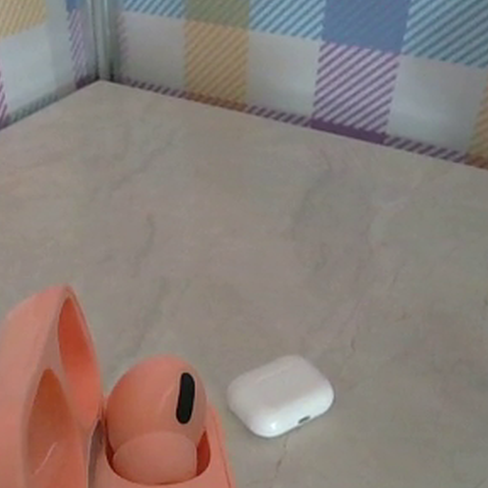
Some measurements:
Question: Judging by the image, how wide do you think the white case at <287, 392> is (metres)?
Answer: Somewhere near 0.057 metres.

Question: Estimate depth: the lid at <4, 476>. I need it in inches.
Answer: 2.4 inches, roughly.

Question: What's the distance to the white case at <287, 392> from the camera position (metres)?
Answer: About 0.389 metres.

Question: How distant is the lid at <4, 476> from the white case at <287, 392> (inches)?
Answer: Just about 13.5 inches.

